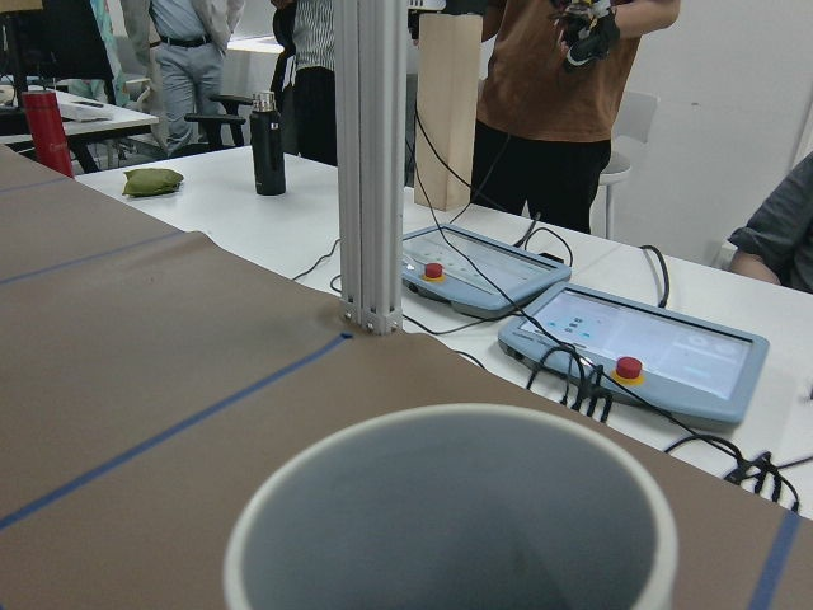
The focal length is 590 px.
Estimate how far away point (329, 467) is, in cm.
14.5
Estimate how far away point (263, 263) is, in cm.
103.1
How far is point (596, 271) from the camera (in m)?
1.03
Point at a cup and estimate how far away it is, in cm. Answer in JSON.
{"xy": [450, 507], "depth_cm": 15.7}
